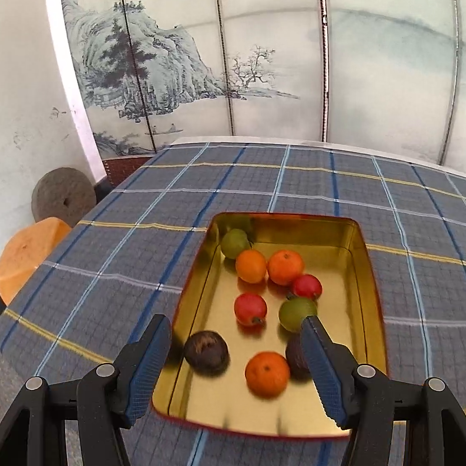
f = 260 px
[request] Going to the dark brown fruit located at (206, 352) after the green fruit located at (296, 313), would the gripper head right or left? Format: JSON
[reply] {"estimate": "left"}
[request] If this image were split down the middle into two tiles, which tile would hold the part of the gold tin located at (359, 261), left or right? Format: JSON
[reply] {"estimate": "right"}
